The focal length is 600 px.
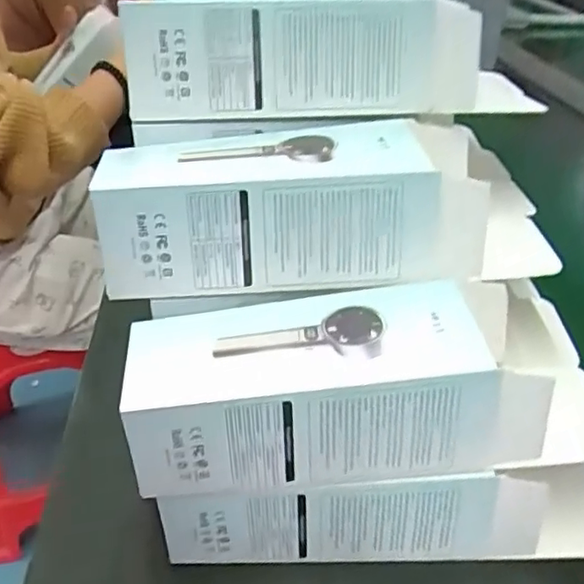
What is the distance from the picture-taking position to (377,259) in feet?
0.975

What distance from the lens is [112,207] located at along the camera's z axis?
270 mm

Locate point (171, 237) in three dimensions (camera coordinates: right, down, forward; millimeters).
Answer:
(-56, -25, 278)

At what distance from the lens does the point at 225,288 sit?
0.296 m

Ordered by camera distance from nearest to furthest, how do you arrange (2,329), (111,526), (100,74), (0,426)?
(111,526) → (100,74) → (2,329) → (0,426)

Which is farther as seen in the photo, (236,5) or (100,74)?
(100,74)

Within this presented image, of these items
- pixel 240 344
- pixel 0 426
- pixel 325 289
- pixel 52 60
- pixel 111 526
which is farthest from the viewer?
pixel 0 426

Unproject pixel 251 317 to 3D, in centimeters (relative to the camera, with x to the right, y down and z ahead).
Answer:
(-1.9, 1.2, 28.3)

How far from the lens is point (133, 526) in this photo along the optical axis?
0.347 metres

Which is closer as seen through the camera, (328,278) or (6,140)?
(328,278)

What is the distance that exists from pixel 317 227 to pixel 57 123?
1.612 feet

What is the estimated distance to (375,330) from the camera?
27.3 cm

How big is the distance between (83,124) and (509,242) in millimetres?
546

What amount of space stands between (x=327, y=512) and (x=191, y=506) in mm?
66

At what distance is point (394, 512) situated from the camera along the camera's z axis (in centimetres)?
29.4

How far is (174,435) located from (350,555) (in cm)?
12.3

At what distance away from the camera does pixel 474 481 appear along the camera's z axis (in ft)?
0.935

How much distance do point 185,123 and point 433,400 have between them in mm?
192

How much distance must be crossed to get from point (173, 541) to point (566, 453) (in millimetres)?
197

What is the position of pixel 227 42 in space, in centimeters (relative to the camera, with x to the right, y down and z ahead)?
(-3.4, -13.2, 31.6)

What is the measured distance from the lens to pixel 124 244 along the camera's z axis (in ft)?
0.921

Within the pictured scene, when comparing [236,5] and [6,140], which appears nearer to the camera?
[236,5]

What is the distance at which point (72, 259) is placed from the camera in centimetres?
84.9
